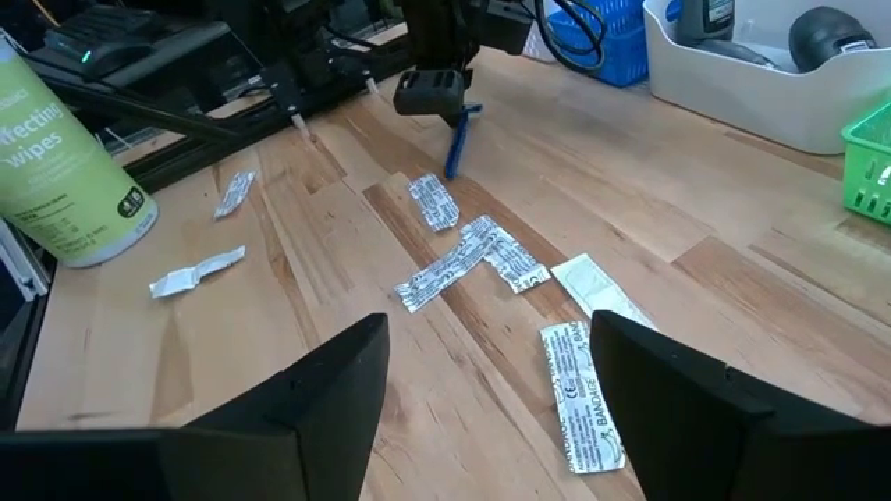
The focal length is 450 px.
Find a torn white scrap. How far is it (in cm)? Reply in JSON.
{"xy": [592, 443], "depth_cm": 22.6}
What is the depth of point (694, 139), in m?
0.37
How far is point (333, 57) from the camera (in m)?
0.61
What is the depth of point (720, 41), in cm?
39.5
